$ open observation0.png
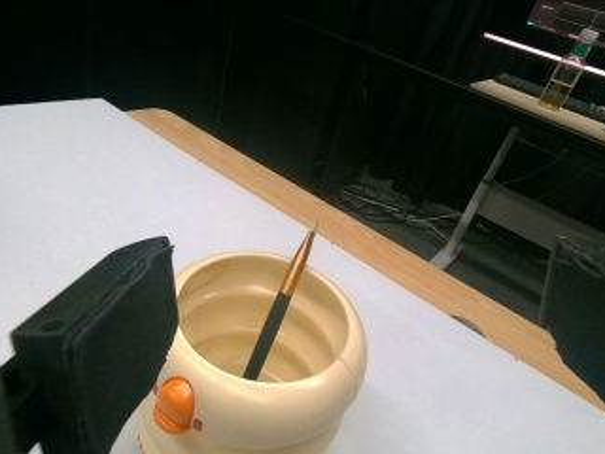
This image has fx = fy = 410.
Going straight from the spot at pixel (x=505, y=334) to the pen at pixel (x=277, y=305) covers 29.9 cm.
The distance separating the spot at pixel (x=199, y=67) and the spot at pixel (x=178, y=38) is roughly 12.3 cm.
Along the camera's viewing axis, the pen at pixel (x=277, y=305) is 21.1 cm out.
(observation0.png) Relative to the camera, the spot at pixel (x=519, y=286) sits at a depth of 178.0 cm.
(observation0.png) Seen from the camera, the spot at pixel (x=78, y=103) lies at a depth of 54.7 cm.
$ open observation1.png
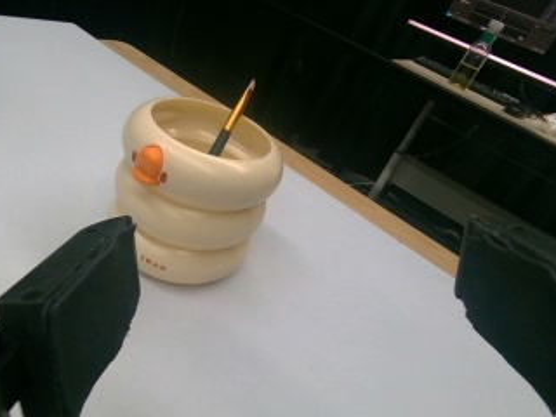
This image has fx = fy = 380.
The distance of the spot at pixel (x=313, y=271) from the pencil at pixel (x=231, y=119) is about 14.5 cm.
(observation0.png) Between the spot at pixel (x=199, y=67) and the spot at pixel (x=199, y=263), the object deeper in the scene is the spot at pixel (x=199, y=67).
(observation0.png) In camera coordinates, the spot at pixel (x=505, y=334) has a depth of 40.4 cm.
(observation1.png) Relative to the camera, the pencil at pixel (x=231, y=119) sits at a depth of 26.5 cm.
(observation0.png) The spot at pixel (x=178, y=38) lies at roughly 144.4 cm from the camera.
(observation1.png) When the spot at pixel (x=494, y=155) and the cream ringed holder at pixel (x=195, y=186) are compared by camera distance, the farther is the spot at pixel (x=494, y=155).
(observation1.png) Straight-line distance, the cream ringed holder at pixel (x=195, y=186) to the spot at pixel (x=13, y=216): 14.0 cm.
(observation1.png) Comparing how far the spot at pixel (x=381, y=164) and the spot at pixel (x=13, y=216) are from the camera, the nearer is the spot at pixel (x=13, y=216).
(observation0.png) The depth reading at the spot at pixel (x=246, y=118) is 169.4 cm.
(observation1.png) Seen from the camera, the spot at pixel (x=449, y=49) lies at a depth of 156.1 cm.
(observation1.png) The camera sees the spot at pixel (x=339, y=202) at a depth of 44.6 cm.
